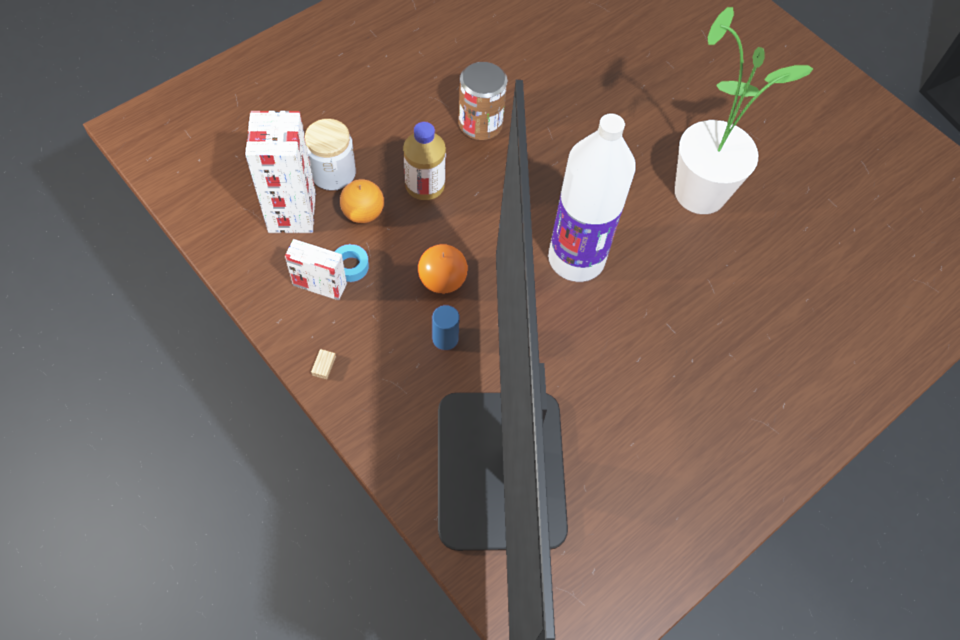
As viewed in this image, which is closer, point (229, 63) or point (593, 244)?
point (593, 244)

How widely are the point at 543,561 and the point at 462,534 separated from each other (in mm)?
458

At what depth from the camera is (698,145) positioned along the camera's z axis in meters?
1.364

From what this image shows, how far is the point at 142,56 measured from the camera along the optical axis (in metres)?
2.359

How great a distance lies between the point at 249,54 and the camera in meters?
1.550

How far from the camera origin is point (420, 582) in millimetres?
1759

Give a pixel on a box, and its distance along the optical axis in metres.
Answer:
(316,269), 1.270 metres

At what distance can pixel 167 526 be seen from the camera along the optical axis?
1.788m

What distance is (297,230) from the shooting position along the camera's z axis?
1379 mm

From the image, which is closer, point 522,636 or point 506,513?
point 522,636

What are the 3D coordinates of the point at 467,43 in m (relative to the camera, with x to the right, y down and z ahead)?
(-0.022, -0.487, 1.585)

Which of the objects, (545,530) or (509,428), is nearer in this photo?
(545,530)

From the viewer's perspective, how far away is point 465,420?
4.073 ft

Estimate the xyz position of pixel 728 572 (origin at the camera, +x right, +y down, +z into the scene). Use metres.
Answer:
(0.323, 0.328, 1.170)

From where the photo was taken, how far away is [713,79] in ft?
5.155

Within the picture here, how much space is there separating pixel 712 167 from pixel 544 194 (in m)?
0.263

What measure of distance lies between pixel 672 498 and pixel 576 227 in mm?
391

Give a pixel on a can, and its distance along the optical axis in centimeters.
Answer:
[482, 100], 139.5 centimeters

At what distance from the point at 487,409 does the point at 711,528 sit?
0.339m
